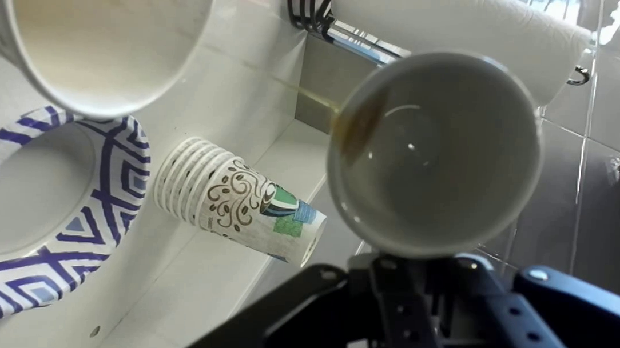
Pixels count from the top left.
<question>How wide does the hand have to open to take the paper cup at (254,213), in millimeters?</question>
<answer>around 68 mm</answer>
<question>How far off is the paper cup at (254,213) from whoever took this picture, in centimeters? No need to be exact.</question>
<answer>around 40 cm</answer>
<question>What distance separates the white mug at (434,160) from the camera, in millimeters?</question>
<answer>around 154 mm</answer>
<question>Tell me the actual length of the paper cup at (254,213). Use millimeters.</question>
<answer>around 119 mm</answer>
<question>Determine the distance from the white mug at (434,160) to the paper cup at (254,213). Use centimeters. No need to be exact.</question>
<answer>around 27 cm</answer>
